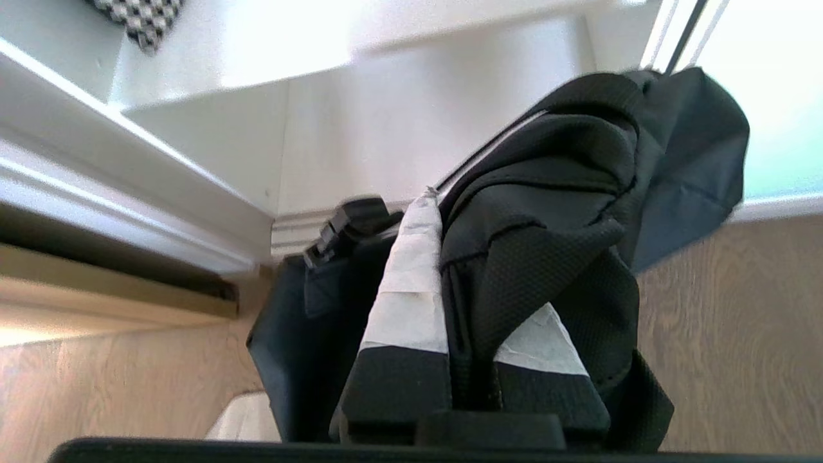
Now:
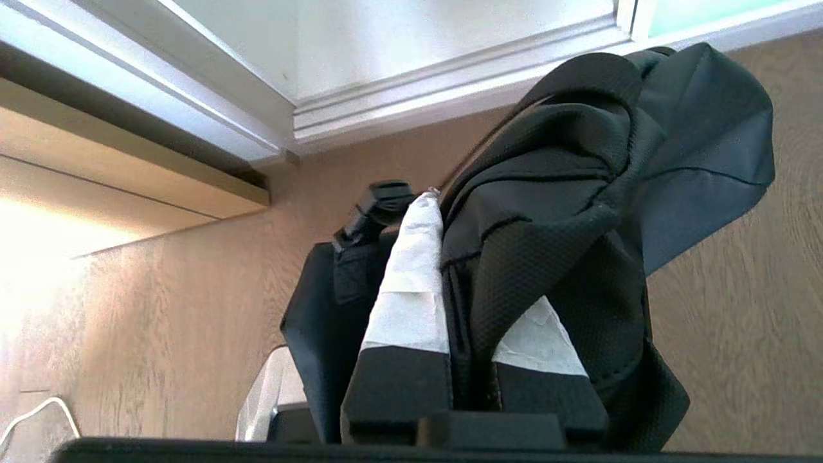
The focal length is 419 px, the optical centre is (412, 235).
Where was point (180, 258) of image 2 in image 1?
[128, 361]
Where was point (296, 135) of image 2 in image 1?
[272, 251]
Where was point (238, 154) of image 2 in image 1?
[207, 267]
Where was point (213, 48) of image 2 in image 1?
[195, 178]
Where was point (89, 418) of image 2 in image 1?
out of view
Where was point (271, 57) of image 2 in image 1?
[254, 177]
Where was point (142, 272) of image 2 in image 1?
[81, 372]
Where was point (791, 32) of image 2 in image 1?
[744, 215]
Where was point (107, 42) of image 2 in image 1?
[83, 190]
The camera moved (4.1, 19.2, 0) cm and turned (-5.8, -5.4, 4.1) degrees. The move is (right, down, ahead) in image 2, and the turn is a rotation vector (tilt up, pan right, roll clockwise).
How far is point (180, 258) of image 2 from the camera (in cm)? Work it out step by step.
Match in image 1: (128, 361)
Lens distortion: small
Without the rotation = (128, 361) rotated by (5.8, 5.4, -4.1) degrees = (196, 327)
Disparity in y = 327 − 258 = 69 px
Pixels from centre = 327 − 235 = 92 px
Depth = (focal length × move down − pixels from centre × move ahead) ÷ disparity = (419 × 19.2 − 92 × 0) ÷ 69 = (8044.8 − 0) ÷ 69 = 8044.8 ÷ 69 = 116.6 cm
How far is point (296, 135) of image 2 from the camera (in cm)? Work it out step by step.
Match in image 1: (272, 251)
Lens distortion: small
Without the rotation = (272, 251) rotated by (5.8, 5.4, -4.1) degrees = (315, 217)
Disparity in y = 217 − 135 = 82 px
Pixels from centre = 217 − 235 = -18 px
Depth = (focal length × move down − pixels from centre × move ahead) ÷ disparity = (419 × 19.2 − (-18) × 0) ÷ 82 = (8044.8 − 0) ÷ 82 = 8044.8 ÷ 82 = 98.1 cm
